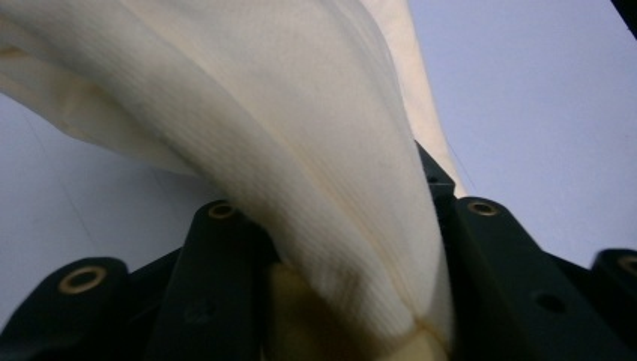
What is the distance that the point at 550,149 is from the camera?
0.231 meters

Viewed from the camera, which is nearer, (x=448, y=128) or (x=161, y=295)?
(x=161, y=295)

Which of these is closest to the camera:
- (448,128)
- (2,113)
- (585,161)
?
(2,113)

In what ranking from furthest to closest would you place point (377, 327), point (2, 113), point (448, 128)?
point (448, 128), point (2, 113), point (377, 327)

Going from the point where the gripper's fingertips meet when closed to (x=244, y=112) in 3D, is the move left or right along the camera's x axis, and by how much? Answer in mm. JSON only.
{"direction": "left", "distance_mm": 18}

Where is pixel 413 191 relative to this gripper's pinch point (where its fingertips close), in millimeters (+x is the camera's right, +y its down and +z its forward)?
(16, 7, -35)

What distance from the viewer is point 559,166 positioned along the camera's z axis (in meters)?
0.230

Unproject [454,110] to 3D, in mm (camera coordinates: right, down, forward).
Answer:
(86, -44, 206)

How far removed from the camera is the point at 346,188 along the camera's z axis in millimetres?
64

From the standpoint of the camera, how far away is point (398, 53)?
0.644 ft

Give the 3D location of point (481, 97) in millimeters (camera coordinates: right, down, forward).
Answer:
(109, -56, 218)

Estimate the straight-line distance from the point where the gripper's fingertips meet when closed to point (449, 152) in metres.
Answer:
0.115

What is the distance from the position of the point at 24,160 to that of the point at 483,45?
0.268 meters

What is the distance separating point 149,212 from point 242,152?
0.092 metres

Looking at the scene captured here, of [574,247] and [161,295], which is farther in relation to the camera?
[574,247]

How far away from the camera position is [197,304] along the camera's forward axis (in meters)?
0.055

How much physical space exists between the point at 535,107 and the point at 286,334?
0.833 ft

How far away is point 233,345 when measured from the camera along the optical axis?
0.158 feet

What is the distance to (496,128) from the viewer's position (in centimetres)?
21.6

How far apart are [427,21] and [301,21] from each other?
179 millimetres

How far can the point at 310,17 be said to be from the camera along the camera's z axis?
0.073 meters

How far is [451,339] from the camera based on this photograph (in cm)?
6.5

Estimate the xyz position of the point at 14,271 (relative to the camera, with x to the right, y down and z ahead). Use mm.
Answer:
(-104, 31, 111)

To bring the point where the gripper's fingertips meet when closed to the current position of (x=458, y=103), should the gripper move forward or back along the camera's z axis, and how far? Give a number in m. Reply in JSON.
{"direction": "forward", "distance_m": 0.101}

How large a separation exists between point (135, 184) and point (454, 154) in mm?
170

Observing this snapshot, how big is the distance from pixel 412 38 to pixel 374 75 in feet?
0.480

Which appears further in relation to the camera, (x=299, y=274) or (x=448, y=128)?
(x=448, y=128)
